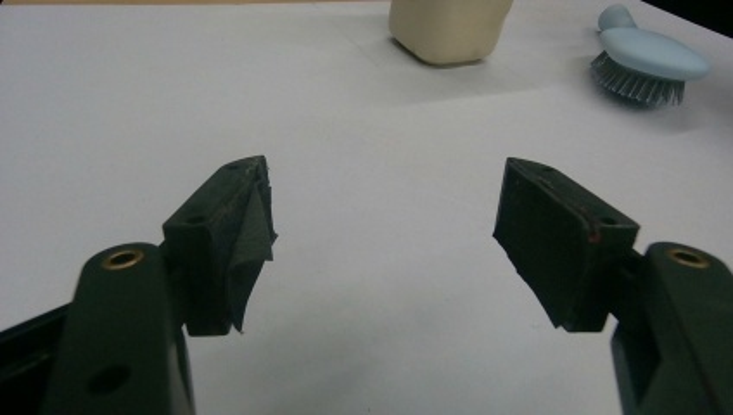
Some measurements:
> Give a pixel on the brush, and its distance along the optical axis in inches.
(650, 52), 11 in
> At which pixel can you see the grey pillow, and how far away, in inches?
grey pillow not found
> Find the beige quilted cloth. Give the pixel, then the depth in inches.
not in the image
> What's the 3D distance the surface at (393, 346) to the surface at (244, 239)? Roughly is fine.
approximately 3 in
